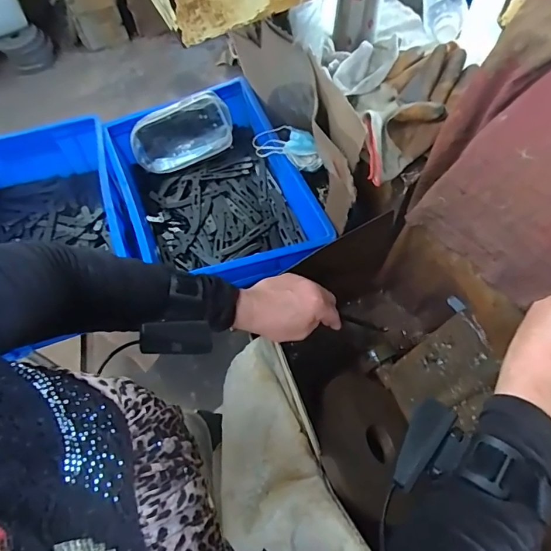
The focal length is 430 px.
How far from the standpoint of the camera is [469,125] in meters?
0.503

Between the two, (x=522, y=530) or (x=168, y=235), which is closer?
(x=522, y=530)

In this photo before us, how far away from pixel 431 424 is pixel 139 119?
0.764 m

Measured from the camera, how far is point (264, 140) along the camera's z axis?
2.601 ft

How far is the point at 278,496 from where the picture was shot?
58.8 cm

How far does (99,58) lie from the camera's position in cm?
202.7

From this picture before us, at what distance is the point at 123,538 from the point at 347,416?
361 mm

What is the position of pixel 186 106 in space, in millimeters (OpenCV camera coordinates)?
(-168, -321, 825)

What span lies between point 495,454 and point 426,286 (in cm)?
38.5

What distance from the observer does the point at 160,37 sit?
1.959m

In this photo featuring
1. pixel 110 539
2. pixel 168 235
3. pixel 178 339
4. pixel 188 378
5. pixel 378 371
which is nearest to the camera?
pixel 110 539

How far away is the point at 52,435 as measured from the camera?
0.253 metres

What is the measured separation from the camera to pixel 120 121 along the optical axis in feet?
2.790

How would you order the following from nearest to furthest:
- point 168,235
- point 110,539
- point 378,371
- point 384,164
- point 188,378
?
point 110,539, point 384,164, point 378,371, point 168,235, point 188,378

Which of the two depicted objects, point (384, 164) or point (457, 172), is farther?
point (384, 164)

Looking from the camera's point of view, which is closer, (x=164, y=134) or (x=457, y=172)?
(x=457, y=172)

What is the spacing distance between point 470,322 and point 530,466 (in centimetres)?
26.4

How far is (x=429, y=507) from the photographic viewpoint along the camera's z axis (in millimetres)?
287

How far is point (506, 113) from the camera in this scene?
1.423 feet

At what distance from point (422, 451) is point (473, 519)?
0.212 feet

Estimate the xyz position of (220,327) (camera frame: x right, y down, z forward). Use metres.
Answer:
(-0.063, 0.060, 0.498)

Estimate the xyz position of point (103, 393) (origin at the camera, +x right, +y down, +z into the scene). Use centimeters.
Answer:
(-12.3, 8.4, 31.0)

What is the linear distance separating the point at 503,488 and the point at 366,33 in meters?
0.619
